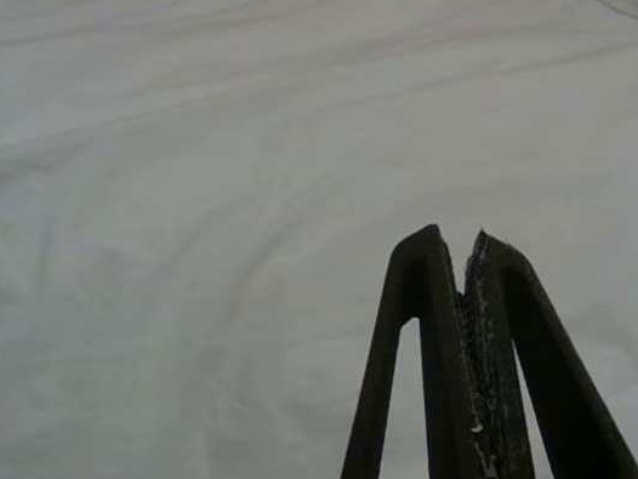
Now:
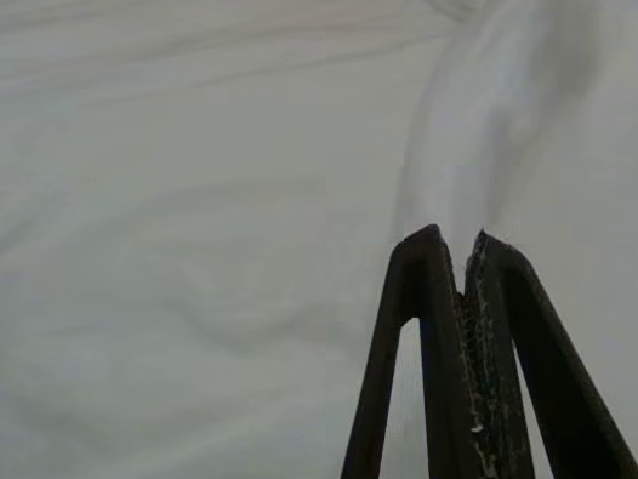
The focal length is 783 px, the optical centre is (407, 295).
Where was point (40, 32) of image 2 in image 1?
[235, 32]
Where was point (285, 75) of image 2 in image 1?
[517, 77]
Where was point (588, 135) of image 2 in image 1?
out of view
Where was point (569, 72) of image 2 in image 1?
out of view
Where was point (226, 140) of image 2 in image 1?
[476, 141]
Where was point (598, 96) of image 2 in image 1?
out of view
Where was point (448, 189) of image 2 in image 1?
out of view
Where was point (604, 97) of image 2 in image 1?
out of view
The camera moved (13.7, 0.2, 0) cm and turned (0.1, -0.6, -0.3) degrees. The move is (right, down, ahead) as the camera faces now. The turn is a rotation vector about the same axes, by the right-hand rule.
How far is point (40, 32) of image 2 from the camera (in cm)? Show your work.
In image 1: (235, 32)
Lens distortion: small
With the camera's turn undone = (235, 32) rotated by (-0.1, 0.6, 0.3) degrees = (245, 33)
Shift in x = 245 − 40 = 205 px
Pixels from centre = 245 − 407 = -162 px
Depth = (focal length × move right − pixels from centre × move ahead) / shift = (783 × 13.7 − (-162) × 0) / 205 = (10727.1 − 0) / 205 = 10727.1 / 205 = 52.3 cm
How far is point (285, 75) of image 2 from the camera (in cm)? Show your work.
In image 1: (517, 77)
Lens distortion: small
With the camera's turn undone = (517, 77) rotated by (-0.1, 0.6, 0.3) degrees = (526, 79)
Shift in x = 526 − 285 = 241 px
Pixels from centre = 526 − 407 = 119 px
Depth = (focal length × move right − pixels from centre × move ahead) / shift = (783 × 13.7 − 119 × 0) / 241 = (10727.1 − 0) / 241 = 10727.1 / 241 = 44.5 cm
